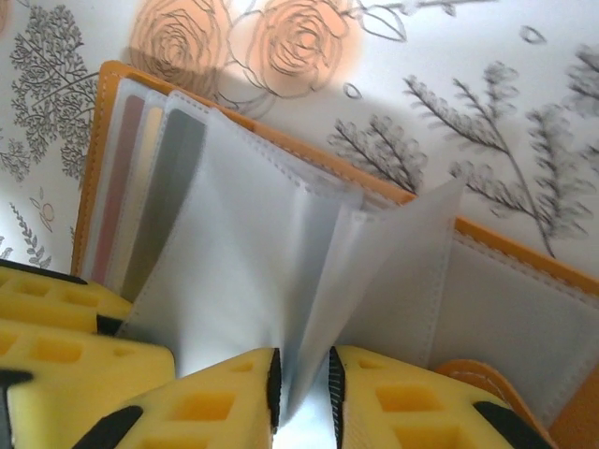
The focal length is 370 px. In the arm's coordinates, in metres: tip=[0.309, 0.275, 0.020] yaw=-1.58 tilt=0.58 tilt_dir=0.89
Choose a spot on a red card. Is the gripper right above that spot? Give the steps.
Red card: pixel (120, 178)
Where the gripper would land: (306, 363)
Gap right in the picture ≈ -0.064 m
Gap up in the picture ≈ 0.049 m
Picture right, in the arm's axes = (cos(yaw), sin(yaw)) = (cos(-1.58), sin(-1.58)) = (-0.009, -1.000)
Picture up, in the arm's axes = (-sin(yaw), cos(yaw)) = (1.000, -0.009)
Move = gap right * picture right + gap up * picture up = -0.064 * (-0.009, -1.000) + 0.049 * (1.000, -0.009) = (0.050, 0.064) m
New position = tip + move = (0.309, 0.275) + (0.050, 0.064) = (0.359, 0.339) m
Length of the move = sqrt(0.050^2 + 0.064^2) = 0.081 m
Lined up (within 0.02 m)? 0.081 >= 0.02, so no
